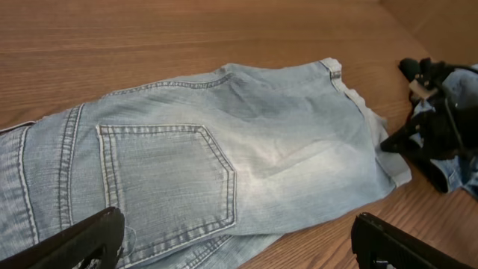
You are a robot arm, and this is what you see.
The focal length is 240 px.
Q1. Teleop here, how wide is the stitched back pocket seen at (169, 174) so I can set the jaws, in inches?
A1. 5.0 inches

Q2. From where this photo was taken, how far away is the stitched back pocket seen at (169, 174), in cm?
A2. 24.0 centimeters

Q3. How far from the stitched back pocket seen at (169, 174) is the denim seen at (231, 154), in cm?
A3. 7.6 centimeters

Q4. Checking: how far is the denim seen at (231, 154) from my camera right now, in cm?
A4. 28.4 centimeters

